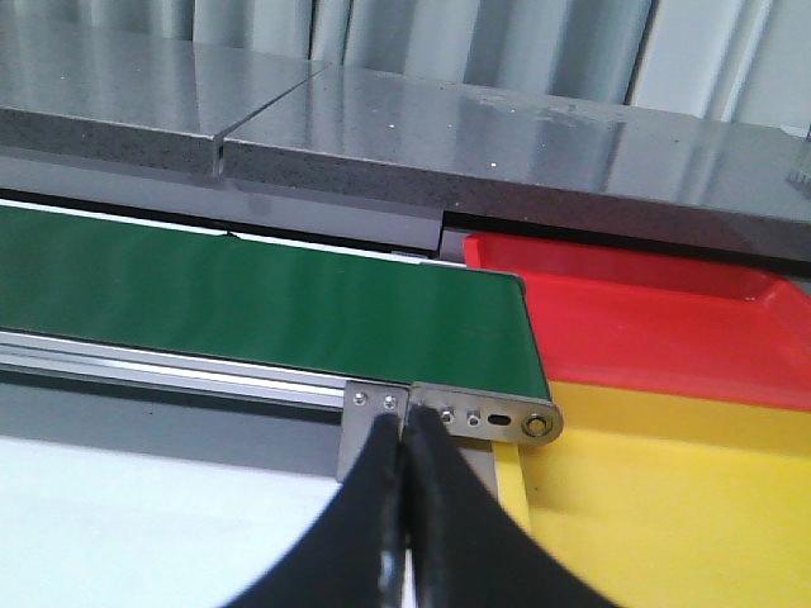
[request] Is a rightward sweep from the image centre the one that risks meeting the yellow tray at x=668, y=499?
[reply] yes
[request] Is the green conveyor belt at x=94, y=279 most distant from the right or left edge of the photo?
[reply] right
